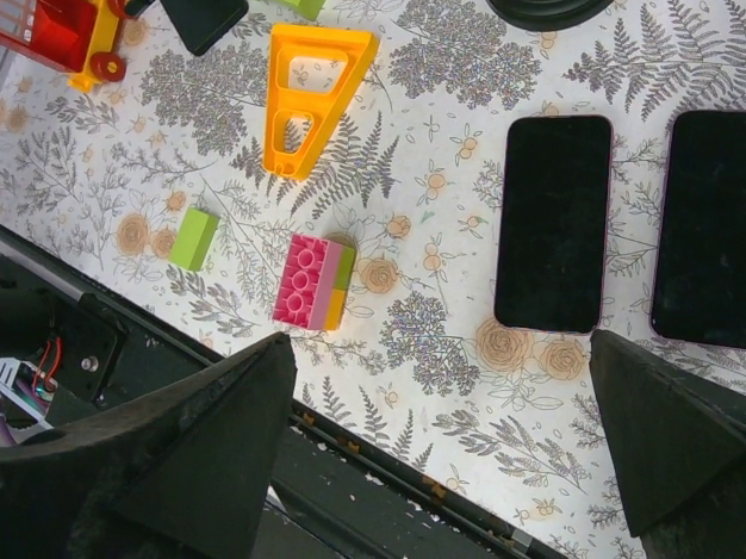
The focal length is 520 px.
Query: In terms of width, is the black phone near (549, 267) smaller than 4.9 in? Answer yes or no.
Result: yes
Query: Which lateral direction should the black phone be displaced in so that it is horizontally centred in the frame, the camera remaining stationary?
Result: left
